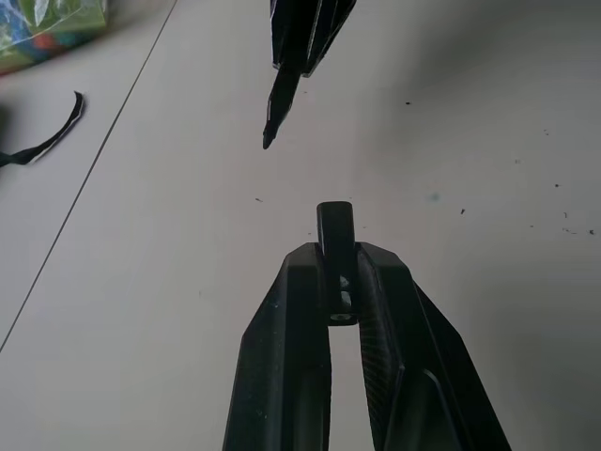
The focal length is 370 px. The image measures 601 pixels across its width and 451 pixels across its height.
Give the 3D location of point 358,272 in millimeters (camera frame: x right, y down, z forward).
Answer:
(14, 11, 89)

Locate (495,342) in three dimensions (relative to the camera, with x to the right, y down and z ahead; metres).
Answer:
(0.056, 0.033, 0.105)

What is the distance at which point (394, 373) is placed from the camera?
2.39 inches

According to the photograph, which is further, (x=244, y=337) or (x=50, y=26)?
(x=50, y=26)

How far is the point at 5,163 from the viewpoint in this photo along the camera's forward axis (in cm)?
25.2

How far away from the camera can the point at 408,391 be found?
0.061m

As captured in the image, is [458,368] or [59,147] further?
[59,147]

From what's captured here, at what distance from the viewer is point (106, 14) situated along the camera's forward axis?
0.317 metres

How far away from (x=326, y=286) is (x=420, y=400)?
34 mm

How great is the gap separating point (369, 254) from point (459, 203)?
7.3cm

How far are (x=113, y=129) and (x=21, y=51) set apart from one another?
0.550 feet

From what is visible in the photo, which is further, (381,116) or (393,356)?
(381,116)

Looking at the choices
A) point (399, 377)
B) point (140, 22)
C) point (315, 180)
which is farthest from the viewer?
point (140, 22)

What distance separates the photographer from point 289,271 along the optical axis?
7.8 centimetres

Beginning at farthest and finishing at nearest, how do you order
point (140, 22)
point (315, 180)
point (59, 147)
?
point (140, 22) → point (59, 147) → point (315, 180)

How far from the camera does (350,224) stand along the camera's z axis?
94 millimetres

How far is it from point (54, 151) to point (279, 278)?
0.780ft

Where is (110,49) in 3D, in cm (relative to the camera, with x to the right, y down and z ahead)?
(-16.1, -15.0, 30.9)

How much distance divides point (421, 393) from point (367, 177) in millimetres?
109

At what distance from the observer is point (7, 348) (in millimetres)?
163

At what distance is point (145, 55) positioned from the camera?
0.285m

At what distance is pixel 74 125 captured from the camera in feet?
0.841
